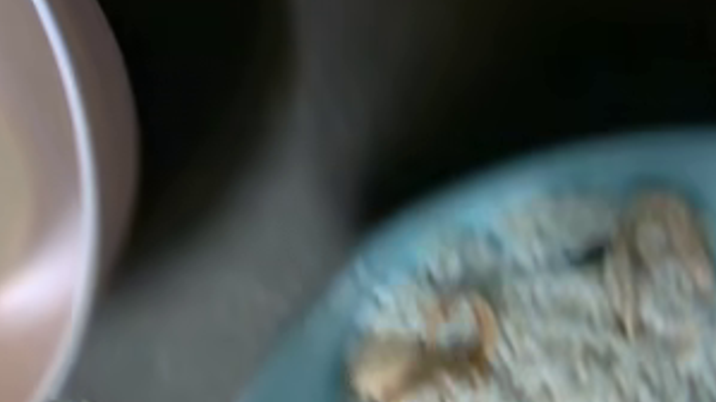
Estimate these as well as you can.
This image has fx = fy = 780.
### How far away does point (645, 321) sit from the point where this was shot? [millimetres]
145 mm

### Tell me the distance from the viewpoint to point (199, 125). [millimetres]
149 mm

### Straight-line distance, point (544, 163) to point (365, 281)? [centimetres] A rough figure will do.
4 cm

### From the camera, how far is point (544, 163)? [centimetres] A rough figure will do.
14 cm

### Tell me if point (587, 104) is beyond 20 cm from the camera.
nope

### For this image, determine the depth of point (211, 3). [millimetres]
144 mm

